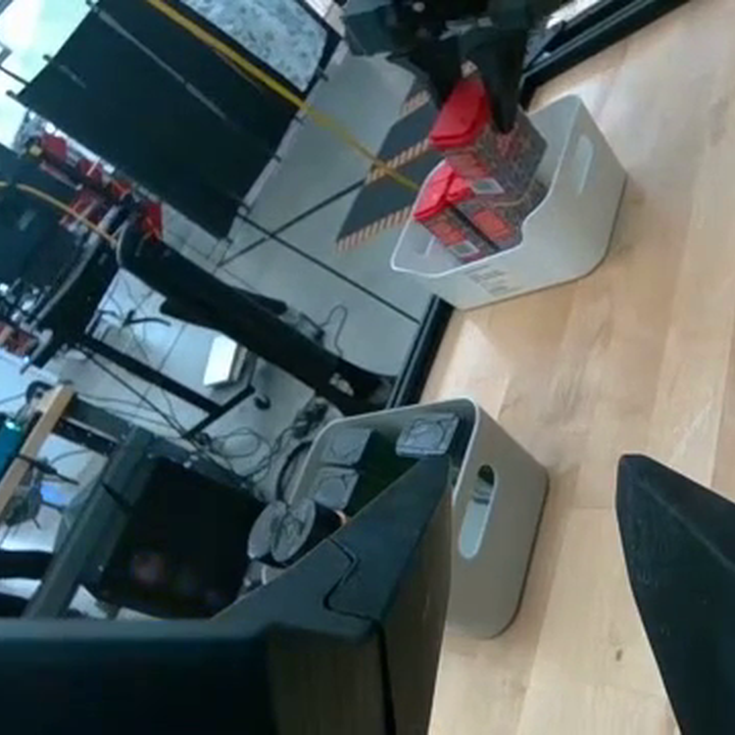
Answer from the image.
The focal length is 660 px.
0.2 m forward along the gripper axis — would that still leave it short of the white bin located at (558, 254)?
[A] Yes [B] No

[A] Yes

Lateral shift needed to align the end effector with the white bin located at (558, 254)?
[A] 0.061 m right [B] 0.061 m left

[A] 0.061 m right

